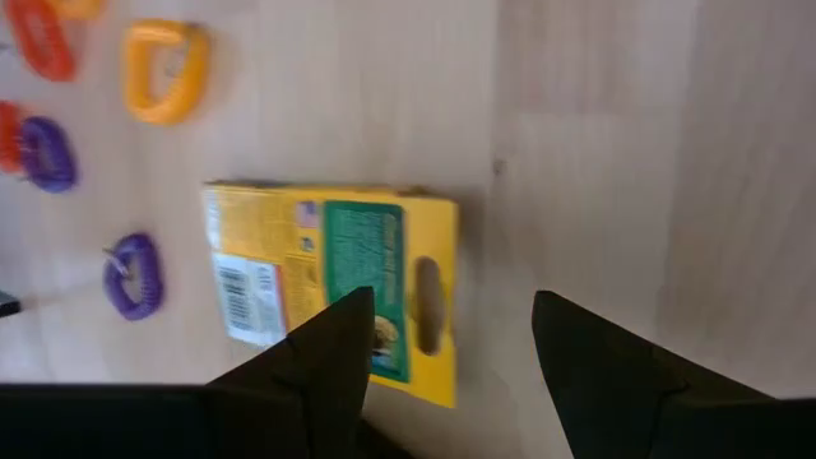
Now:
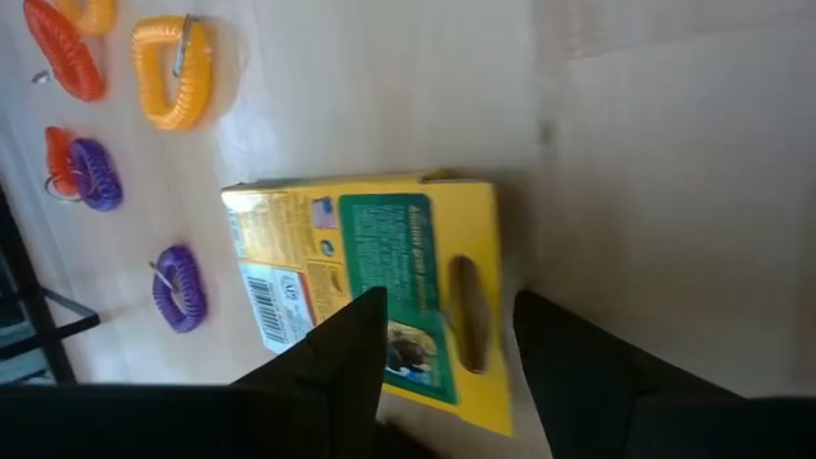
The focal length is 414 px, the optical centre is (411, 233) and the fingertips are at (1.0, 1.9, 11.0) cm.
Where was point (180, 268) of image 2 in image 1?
[141, 255]
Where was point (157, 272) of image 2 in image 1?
[112, 258]
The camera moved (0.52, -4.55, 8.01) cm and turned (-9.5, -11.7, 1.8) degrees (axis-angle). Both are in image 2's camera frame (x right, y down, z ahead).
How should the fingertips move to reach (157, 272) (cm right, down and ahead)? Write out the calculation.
Same point in image 1: (112, 258)
Lens distortion: small
Without the rotation = (112, 258) rotated by (9.5, 11.7, -1.8) degrees = (225, 197)
Parallax in y = 197 - 272 = -75 px
Pixels from centre = 197 - 233 = -36 px
Depth = (focal length × move down - pixels from centre × move ahead) / parallax = (414 × (-4.55) - (-36) × 8.01) / (-75) = (-1883.7 - (-288.36)) / (-75) = -1595.34 / (-75) = 21.3 cm
Right of the camera ≈ -13.3 cm
Down from the camera ≈ 2.0 cm
Offset = (right, down, depth) - fingertips = (-13.3, 2.0, 21.3) - (1.0, 1.9, 11.0) = (-14.3, 0.1, 10.3) cm
Between the fingers? no
